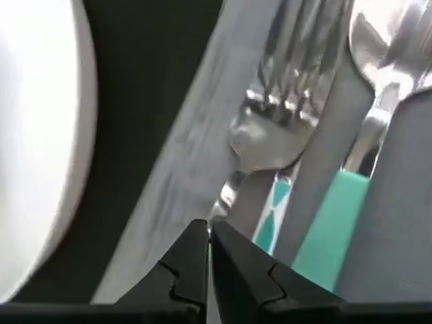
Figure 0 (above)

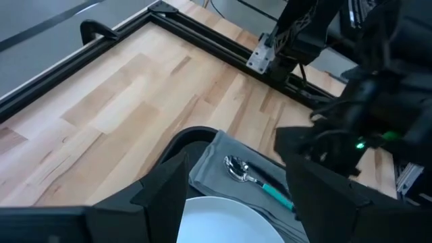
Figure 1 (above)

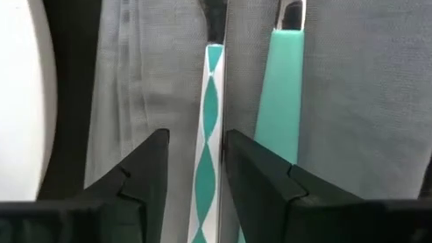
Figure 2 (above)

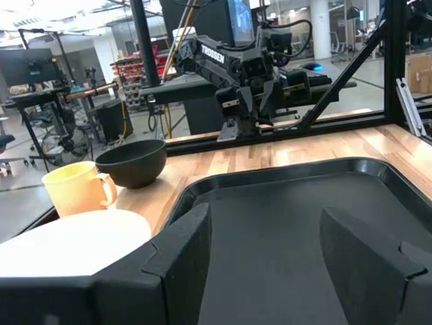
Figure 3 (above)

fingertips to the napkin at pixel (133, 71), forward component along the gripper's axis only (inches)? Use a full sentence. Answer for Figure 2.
The forward distance from the fingertips along the tool axis to the napkin at pixel (133, 71) is 0.6 inches.

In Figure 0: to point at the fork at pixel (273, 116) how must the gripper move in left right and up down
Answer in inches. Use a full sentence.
The end effector points straight at the fork at pixel (273, 116) after shifting 0.9 inches to the right and 1.4 inches up.

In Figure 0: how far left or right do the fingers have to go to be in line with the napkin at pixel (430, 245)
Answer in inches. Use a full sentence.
The horizontal offset in the image from the tool tip to the napkin at pixel (430, 245) is 2.5 inches to the right.

